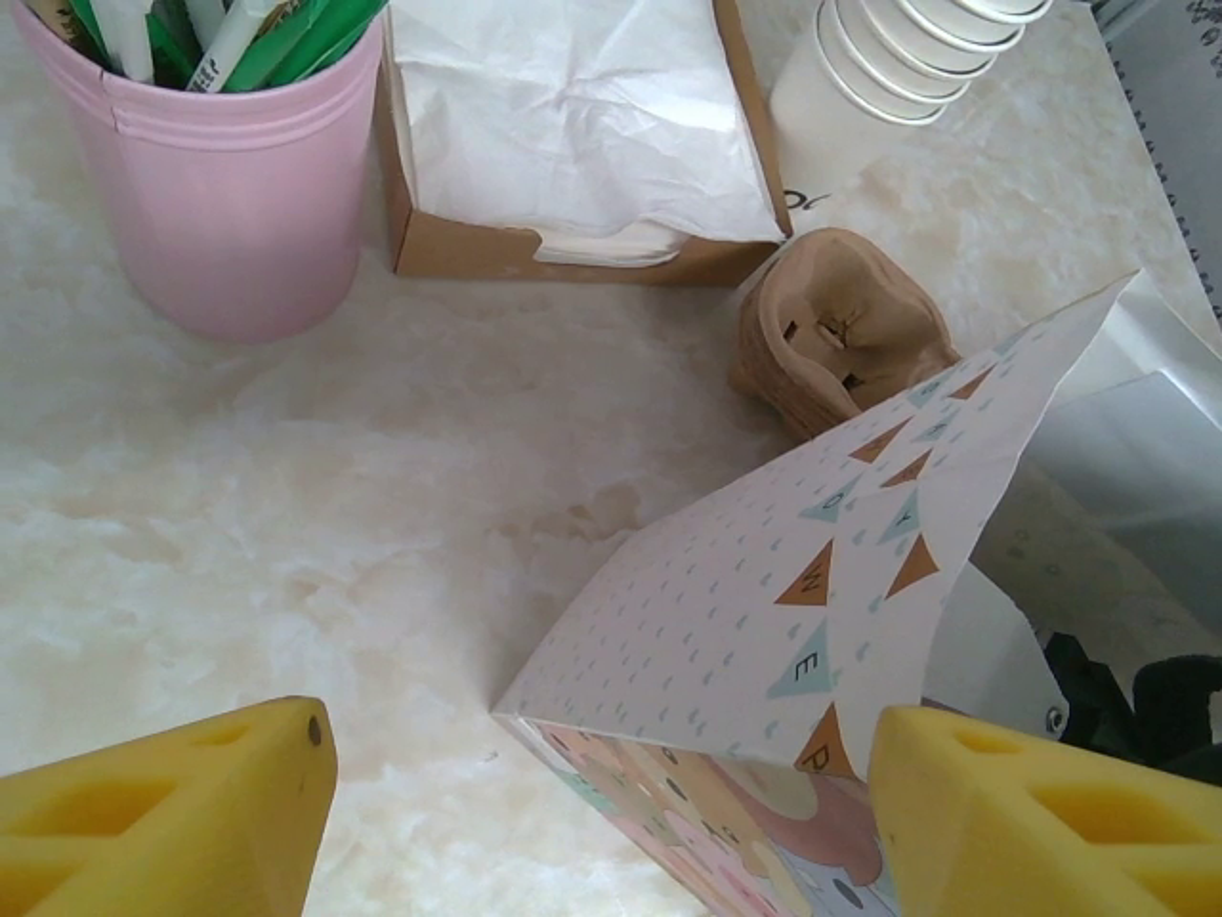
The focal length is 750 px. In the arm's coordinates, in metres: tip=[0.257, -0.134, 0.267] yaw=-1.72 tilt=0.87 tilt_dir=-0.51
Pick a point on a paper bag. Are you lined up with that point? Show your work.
Paper bag: pixel (707, 696)
Spot straight below the gripper: (375, 731)
Offset right in the picture ≈ 0.046 m
Offset up in the picture ≈ 0.008 m
Picture right, in the arm's axes = (cos(yaw), sin(yaw)) = (cos(-1.72), sin(-1.72)) = (-0.149, -0.989)
Picture up, in the arm's axes = (-sin(yaw), cos(yaw)) = (0.989, -0.149)
Move = offset right · picture right + offset up · picture up = 0.046 · (-0.149, -0.989) + 0.008 · (0.989, -0.149) = (0.001, -0.047) m
Target = tip + move = (0.257, -0.134) + (0.001, -0.047) = (0.258, -0.181) m
Length of the move = √(0.001² + (-0.047)²) = 0.047 m
Lined up (within 0.02 m)? 0.047 ≥ 0.02, so no
